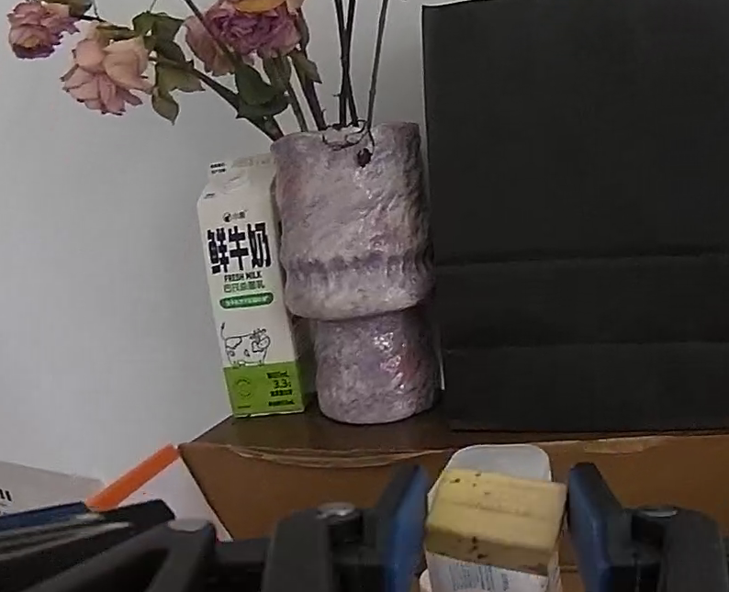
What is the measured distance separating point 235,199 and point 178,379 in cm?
29.2

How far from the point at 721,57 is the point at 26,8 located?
56.6 cm

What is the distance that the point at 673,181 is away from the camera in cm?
42.8

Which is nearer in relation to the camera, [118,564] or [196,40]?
[118,564]

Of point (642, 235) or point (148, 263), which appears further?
point (148, 263)

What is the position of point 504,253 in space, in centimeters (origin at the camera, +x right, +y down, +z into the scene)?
(10.2, -3.1, 49.1)

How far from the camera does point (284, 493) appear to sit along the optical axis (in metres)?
0.35

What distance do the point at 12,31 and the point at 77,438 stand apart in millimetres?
587

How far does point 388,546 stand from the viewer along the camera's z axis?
0.09m

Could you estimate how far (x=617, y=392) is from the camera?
46.9 cm

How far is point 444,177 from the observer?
501 mm

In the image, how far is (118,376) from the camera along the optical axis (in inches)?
33.31

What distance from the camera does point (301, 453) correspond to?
1.142 ft

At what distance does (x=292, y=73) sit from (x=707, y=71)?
0.31m

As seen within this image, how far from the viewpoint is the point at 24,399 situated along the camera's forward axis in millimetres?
956

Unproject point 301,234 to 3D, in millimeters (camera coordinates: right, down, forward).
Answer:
(-51, -49, 544)

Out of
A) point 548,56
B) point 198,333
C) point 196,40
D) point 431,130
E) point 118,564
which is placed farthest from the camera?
point 198,333

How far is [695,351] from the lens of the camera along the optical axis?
0.44 m

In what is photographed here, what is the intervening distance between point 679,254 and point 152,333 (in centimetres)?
60.5

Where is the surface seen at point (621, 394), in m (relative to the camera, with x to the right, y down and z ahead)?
(0.185, 0.072, 0.469)

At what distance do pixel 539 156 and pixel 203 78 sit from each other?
27.9 centimetres

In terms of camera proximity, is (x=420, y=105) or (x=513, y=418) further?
(x=420, y=105)

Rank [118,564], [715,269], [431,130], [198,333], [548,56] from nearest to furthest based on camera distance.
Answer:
[118,564] < [715,269] < [548,56] < [431,130] < [198,333]
